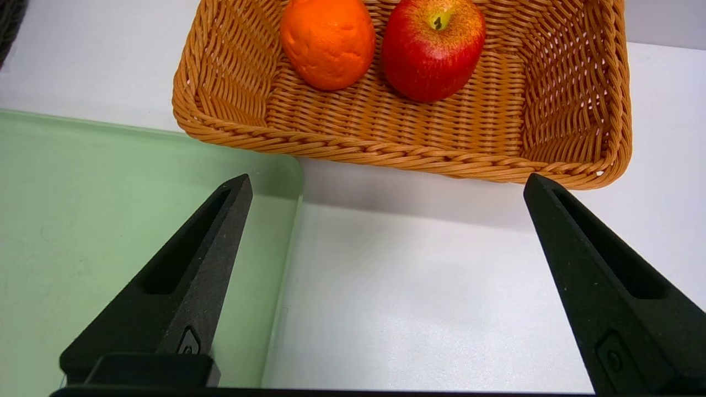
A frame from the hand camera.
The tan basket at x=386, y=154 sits 21.6 cm from the camera.
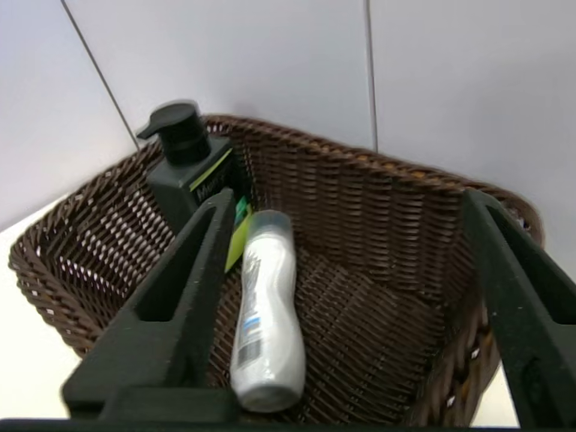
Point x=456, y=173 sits 22.7 cm from the camera.
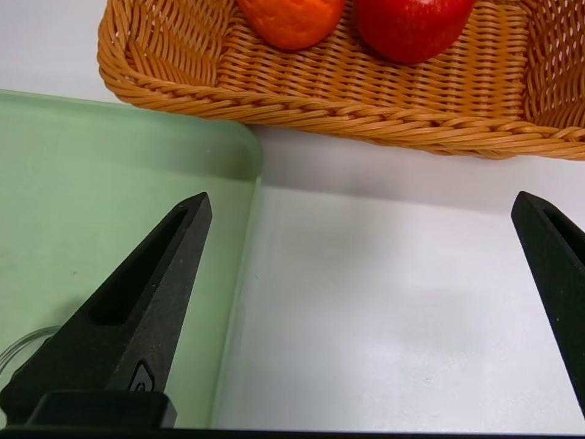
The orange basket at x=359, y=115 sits 19.5 cm from the camera.
